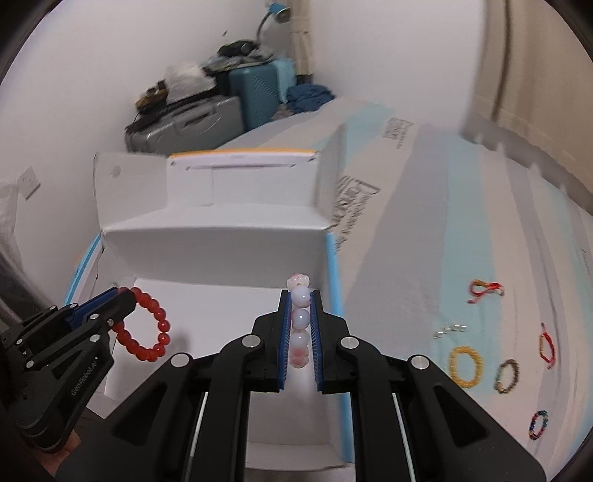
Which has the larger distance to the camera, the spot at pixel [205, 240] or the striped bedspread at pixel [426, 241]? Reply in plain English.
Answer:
Comparing how far the spot at pixel [205, 240] and the striped bedspread at pixel [426, 241] are from the camera, the farther is the striped bedspread at pixel [426, 241].
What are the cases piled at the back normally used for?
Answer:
They are normally used for carrying clothes and belongings when travelling.
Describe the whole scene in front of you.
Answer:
An open white box sits in front of a surface covered with striped fabric in grey, pale blue and cream, with several bracelets spread out on the right. Black gripper parts with blue edges reach in from the bottom, near a red beaded bracelet and a pale pink and white beaded one. Suitcases and other belongings are piled against the white wall in the back left.
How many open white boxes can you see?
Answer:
Just one.
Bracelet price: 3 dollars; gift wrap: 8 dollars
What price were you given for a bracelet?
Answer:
The price given for a bracelet is 3 dollars.
